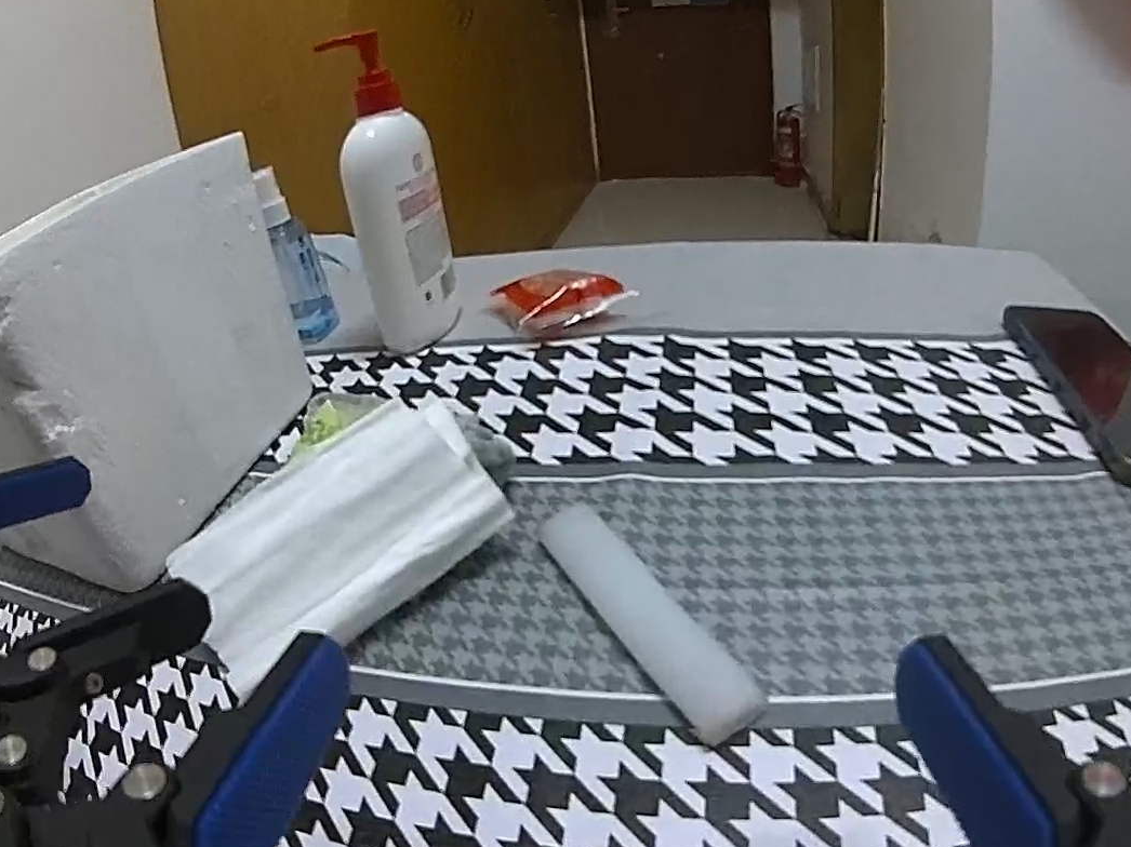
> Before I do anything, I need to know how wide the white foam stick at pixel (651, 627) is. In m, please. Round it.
0.02 m
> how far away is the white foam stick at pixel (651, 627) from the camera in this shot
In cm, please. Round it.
20 cm
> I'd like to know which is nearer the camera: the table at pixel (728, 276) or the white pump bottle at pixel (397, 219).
The white pump bottle
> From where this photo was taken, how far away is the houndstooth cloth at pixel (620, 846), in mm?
151 mm
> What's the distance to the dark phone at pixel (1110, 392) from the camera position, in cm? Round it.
27 cm
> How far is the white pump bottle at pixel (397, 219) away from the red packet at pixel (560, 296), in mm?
106 mm
